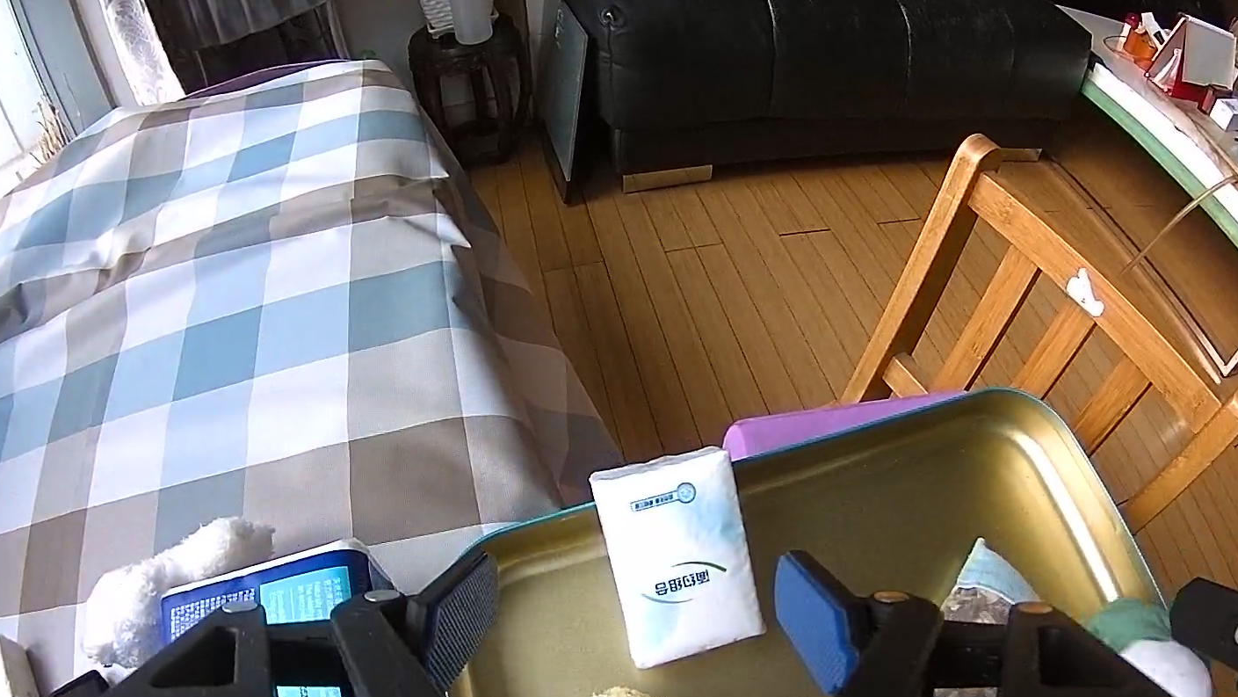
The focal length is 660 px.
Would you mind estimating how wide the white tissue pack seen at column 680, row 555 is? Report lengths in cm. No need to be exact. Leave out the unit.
5

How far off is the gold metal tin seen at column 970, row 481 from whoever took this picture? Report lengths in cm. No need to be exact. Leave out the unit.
29

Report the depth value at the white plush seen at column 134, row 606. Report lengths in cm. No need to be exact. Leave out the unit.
20

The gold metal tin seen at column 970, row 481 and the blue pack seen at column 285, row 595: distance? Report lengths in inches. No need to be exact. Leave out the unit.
12

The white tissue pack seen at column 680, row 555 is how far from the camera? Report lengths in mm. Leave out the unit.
231

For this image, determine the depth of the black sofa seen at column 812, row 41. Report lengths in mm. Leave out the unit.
824

